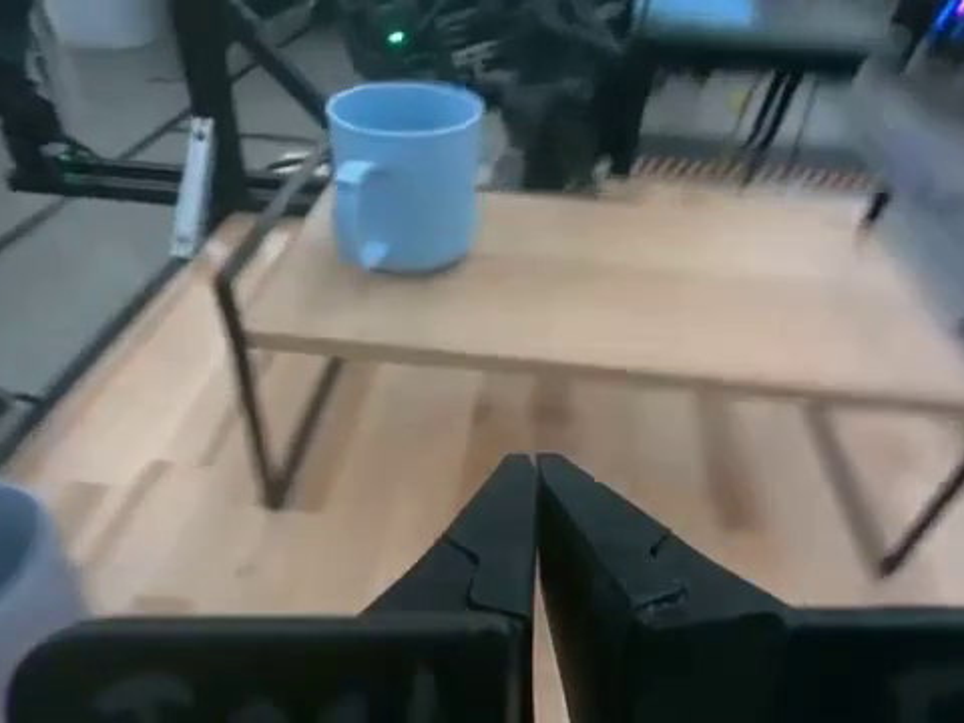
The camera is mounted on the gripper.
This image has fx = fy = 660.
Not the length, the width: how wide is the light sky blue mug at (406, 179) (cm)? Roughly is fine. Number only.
8
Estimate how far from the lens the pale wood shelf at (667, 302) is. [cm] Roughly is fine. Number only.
37
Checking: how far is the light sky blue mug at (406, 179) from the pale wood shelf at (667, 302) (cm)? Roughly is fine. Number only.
16
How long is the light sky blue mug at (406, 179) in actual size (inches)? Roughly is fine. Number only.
4
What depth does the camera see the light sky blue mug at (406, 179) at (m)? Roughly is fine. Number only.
0.33
